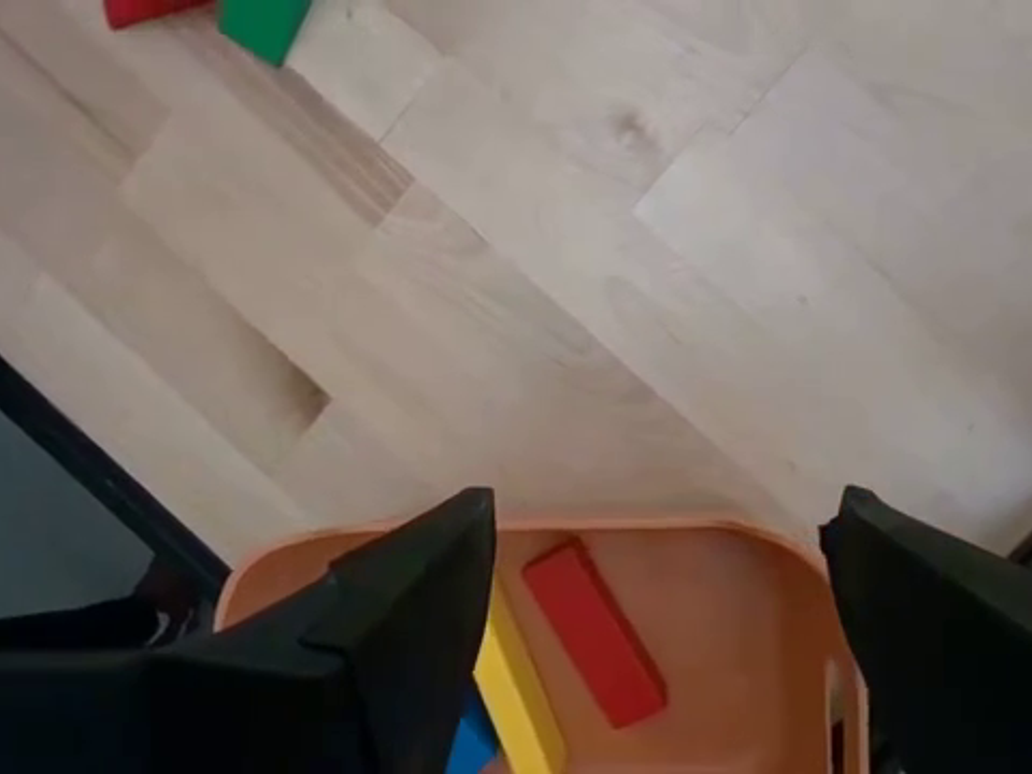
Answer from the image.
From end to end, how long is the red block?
Looks like 3.1 inches.

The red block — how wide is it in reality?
1.1 inches

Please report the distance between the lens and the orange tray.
11.1 inches.

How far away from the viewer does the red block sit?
11.0 inches from the camera.

